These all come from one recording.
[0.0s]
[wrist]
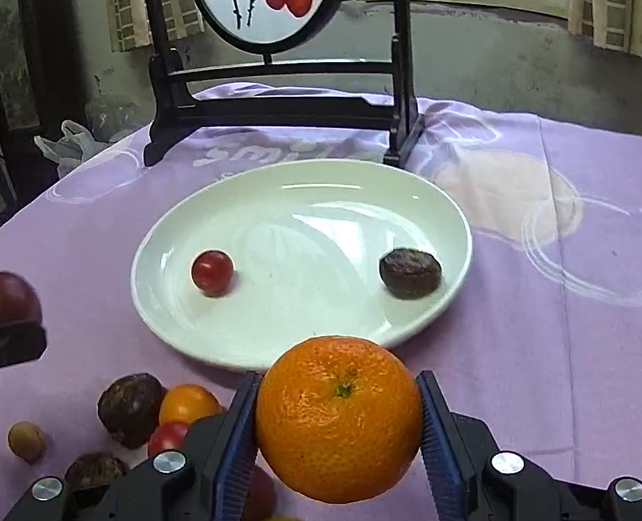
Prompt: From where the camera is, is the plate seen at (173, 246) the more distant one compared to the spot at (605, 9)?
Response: no

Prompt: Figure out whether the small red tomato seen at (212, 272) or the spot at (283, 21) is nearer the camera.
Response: the small red tomato seen at (212, 272)

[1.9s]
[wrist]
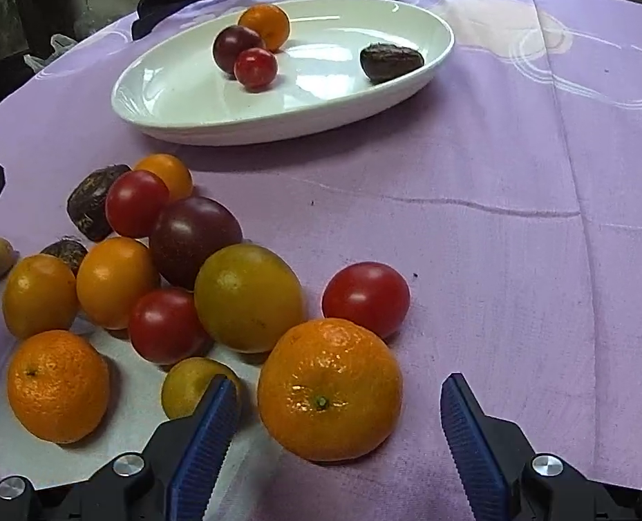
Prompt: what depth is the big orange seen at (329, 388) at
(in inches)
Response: 4.3 in

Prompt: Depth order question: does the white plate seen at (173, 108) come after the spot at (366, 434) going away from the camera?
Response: yes

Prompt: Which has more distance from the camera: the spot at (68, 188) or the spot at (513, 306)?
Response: the spot at (68, 188)

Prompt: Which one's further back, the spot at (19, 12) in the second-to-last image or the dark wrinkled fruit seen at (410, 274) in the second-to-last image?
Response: the spot at (19, 12) in the second-to-last image

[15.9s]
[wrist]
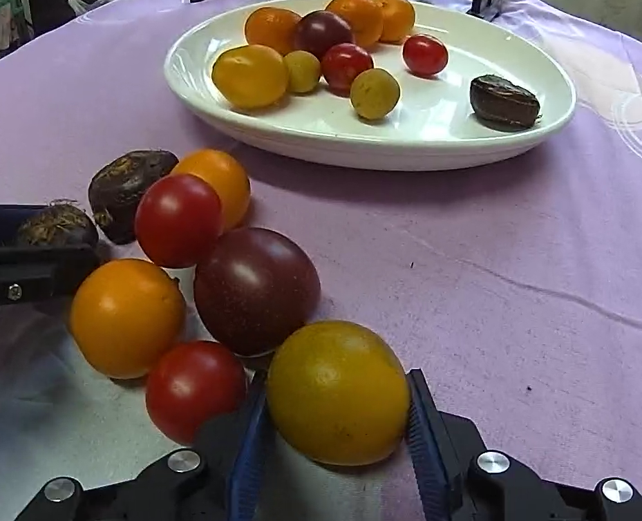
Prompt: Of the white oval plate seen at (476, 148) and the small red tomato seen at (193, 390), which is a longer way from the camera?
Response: the white oval plate

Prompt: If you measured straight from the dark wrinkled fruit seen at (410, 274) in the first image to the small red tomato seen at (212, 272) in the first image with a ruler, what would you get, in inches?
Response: 5.5 in

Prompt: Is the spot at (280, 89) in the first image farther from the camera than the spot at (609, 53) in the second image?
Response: yes

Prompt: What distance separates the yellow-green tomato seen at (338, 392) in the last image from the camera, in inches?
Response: 3.7 in

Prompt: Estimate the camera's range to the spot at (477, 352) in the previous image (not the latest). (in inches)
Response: 5.6 in

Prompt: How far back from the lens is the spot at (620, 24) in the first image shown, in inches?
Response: 22.5 in

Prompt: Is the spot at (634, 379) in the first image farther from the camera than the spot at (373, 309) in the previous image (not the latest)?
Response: yes

